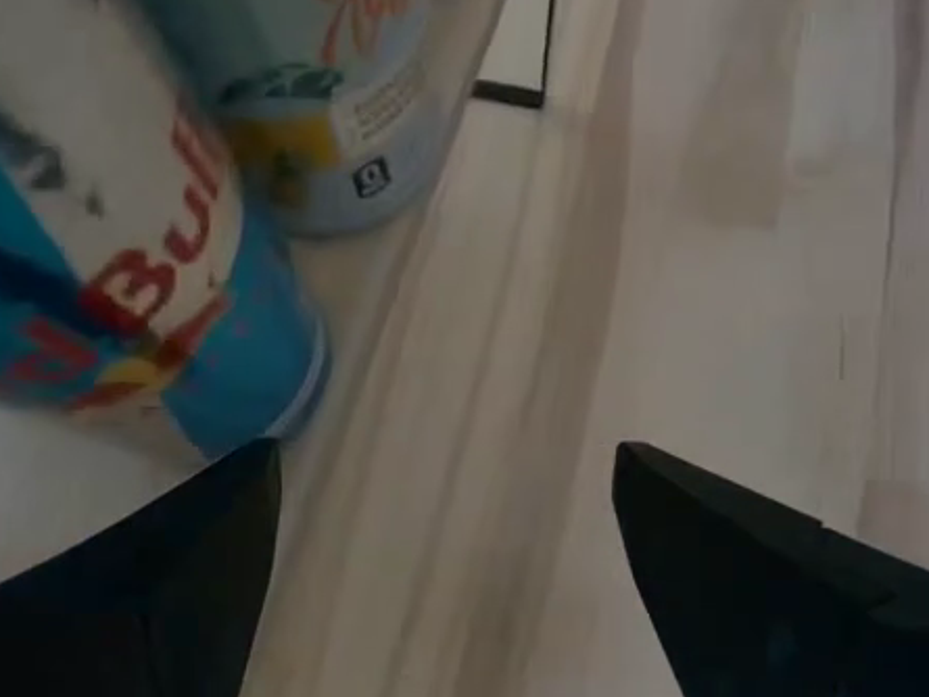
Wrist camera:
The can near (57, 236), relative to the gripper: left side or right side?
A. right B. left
B
